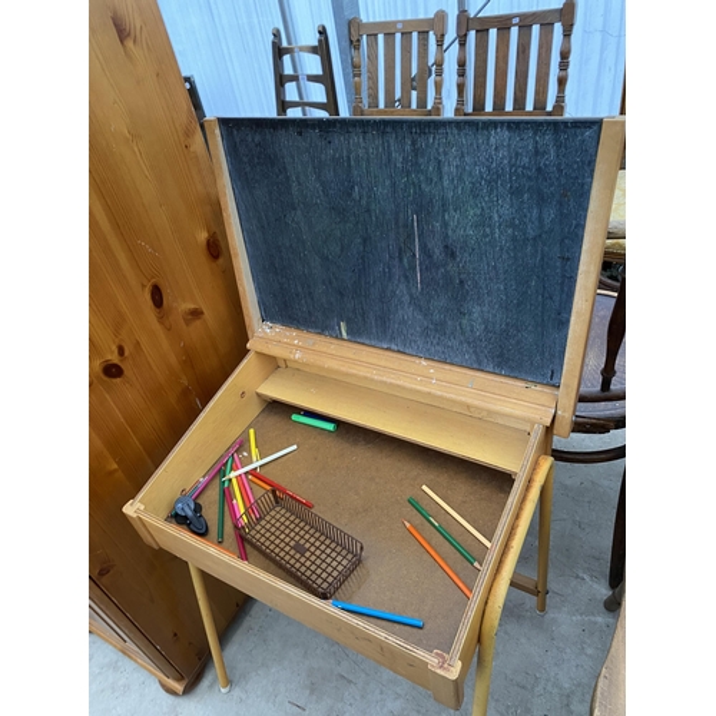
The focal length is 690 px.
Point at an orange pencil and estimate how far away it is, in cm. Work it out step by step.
Pixel: (438, 559)
Opposite edges: (403, 520), (470, 596)
Size in the image = sqrt((470 - 403)^2 + (596 - 520)^2) = 101 px
Real size ≈ 14.7 cm
Distance from the camera = focal length * real size / size in the image = 690 * 14.7 / 101 = 100.4 cm
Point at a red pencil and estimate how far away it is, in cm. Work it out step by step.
Pixel: (281, 489)
Opposite edges: (249, 470), (312, 507)
Size in the image = sqrt((312 - 249)^2 + (507 - 470)^2) = 73 px
Real size ≈ 12.2 cm
Distance from the camera = focal length * real size / size in the image = 690 * 12.2 / 73 = 115.3 cm
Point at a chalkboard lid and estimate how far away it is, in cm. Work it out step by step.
Pixel: (358, 155)
Opposite edges: (221, 195), (593, 295)
Size in the image = sqrt((593 - 221)^2 + (295 - 195)^2) = 385 px
Real size ≈ 59.0 cm
Distance from the camera = focal length * real size / size in the image = 690 * 59.0 / 385 = 105.7 cm
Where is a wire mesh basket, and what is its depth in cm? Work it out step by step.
Pixel: (301, 543)
Opposite edges: (248, 507), (348, 574)
Size in the image = sqrt((348 - 248)^2 + (574 - 507)^2) = 120 px
Real size ≈ 18.5 cm
Distance from the camera = focal length * real size / size in the image = 690 * 18.5 / 120 = 106.4 cm
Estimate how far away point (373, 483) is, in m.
1.152
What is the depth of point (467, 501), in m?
1.098
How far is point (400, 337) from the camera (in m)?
1.126
